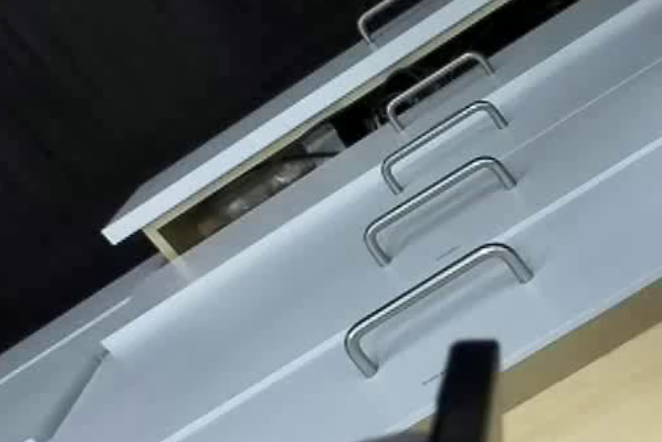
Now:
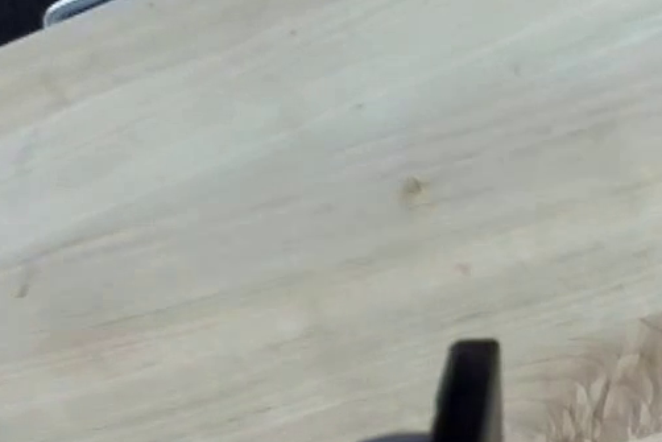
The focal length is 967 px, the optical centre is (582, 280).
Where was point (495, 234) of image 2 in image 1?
out of view
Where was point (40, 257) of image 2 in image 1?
out of view
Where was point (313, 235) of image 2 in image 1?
out of view
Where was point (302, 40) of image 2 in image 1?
out of view
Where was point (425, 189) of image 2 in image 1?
out of view
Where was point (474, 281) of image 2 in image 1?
out of view
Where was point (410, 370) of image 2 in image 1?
out of view
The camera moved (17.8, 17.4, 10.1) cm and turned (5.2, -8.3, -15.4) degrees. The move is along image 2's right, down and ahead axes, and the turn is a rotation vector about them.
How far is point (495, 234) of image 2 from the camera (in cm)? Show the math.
Same point in image 1: out of view, so can't triangulate
Estimated depth ≈ 31.8 cm
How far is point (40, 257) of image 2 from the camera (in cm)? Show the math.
Same point in image 1: out of view, so can't triangulate
Estimated depth ≈ 34.0 cm
